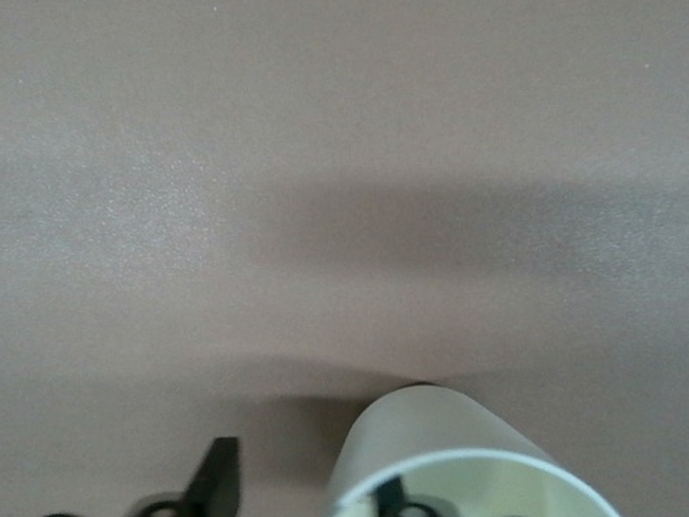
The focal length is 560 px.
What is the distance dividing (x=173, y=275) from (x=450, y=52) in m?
0.12

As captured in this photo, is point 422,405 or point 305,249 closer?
point 422,405

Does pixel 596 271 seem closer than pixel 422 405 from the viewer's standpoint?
No

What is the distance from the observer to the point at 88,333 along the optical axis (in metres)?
0.19

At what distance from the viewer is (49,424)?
0.641ft

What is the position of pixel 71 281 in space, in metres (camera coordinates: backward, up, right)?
(-0.192, -0.008, -0.095)

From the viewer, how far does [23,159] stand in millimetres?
189

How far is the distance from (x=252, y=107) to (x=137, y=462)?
133mm

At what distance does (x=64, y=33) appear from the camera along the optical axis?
18.7cm

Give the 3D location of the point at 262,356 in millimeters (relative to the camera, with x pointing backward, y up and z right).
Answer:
(-196, -35, -29)

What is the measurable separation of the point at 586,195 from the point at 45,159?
18.7 cm

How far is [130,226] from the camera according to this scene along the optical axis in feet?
0.63

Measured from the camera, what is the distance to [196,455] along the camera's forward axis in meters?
0.20

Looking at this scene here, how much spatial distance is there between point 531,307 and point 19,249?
0.18m

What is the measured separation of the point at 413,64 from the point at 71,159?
12.1cm

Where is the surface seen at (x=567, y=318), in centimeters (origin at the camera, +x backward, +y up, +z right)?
(-19.9, -2.2, 7.9)

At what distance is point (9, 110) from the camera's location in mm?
188

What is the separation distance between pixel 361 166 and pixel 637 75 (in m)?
0.10

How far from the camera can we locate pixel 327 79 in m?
0.19

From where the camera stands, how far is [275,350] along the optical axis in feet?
0.64

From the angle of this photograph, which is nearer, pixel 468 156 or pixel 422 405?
pixel 422 405
